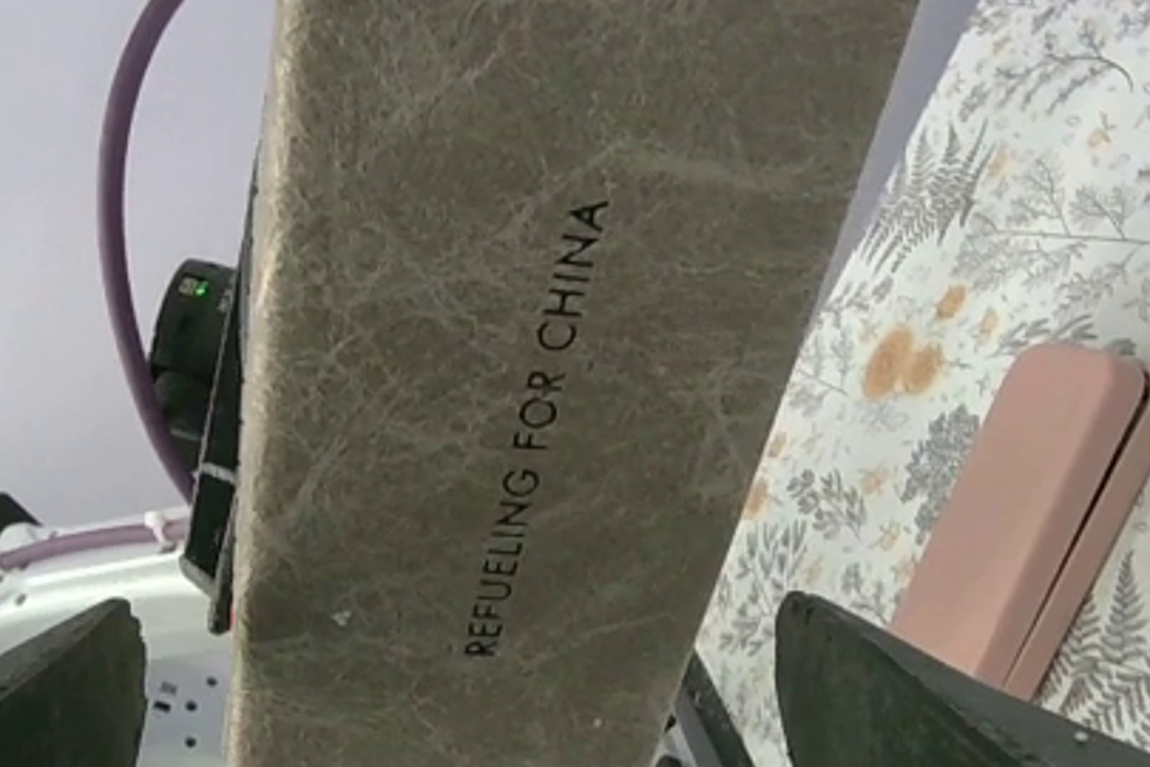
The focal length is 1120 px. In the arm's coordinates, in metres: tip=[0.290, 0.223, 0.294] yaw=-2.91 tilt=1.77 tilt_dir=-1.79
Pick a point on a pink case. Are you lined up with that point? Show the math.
Pink case: at (1077, 424)
Going straight down, the gripper lands at: (455, 622)
Offset right in the picture ≈ 0.038 m
Offset up in the picture ≈ 0.269 m
Picture right, in the arm's axes = (cos(yaw), sin(yaw)) = (cos(-2.91), sin(-2.91)) = (-0.973, -0.230)
Picture up, in the arm's axes = (-sin(yaw), cos(yaw)) = (0.230, -0.973)
Move = offset right · picture right + offset up · picture up = 0.038 · (-0.973, -0.230) + 0.269 · (0.230, -0.973) = (0.025, -0.270) m
Goal = tip + move = (0.290, 0.223) + (0.025, -0.270) = (0.315, -0.047) m
Distance to move = √(0.025² + (-0.270)²) = 0.271 m
Lined up (within 0.02 m)? 0.271 ≥ 0.02, so no
